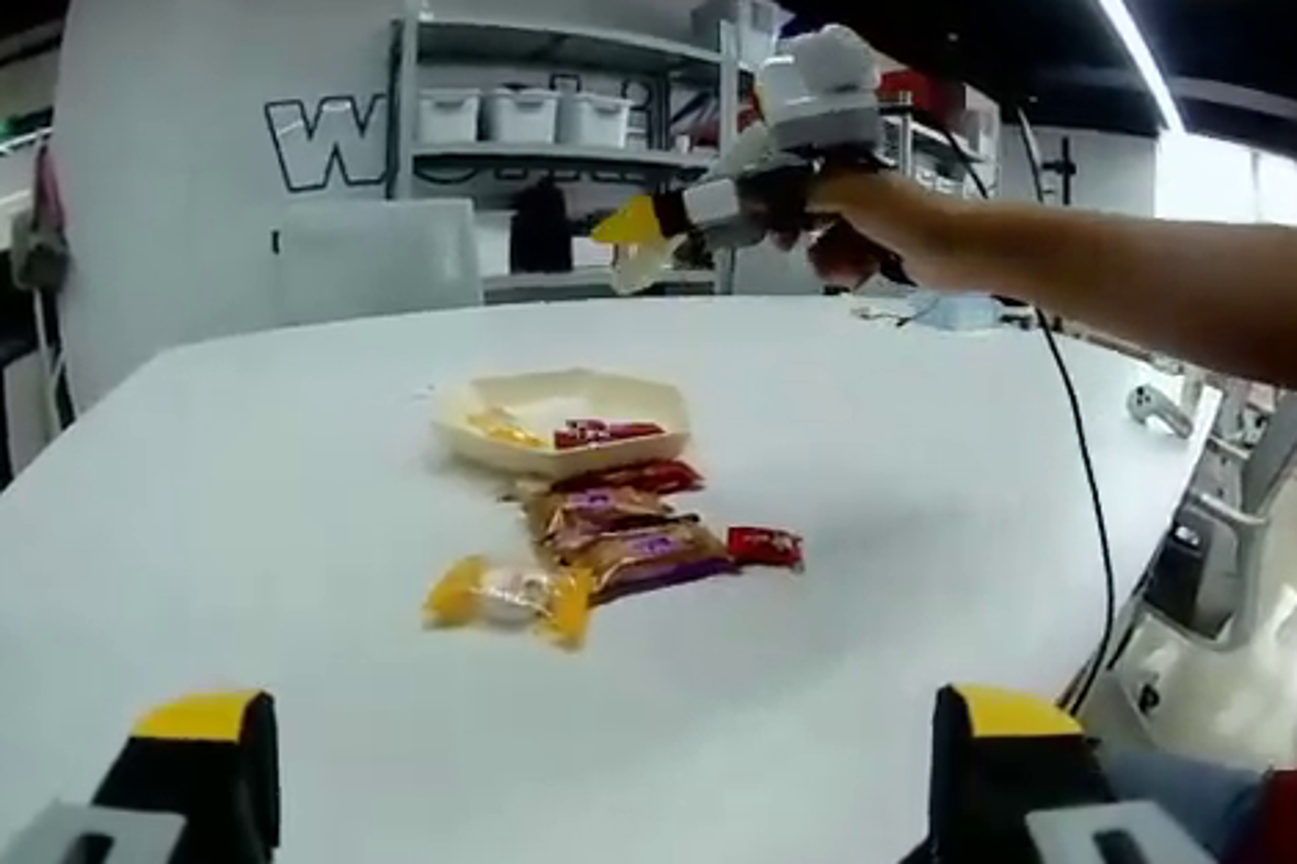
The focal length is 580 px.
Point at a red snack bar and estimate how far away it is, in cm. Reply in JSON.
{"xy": [763, 547], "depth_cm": 31.9}
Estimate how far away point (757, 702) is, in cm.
21.7
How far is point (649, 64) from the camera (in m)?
2.529
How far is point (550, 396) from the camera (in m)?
0.558
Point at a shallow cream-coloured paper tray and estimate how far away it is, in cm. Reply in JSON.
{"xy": [547, 398], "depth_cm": 55.6}
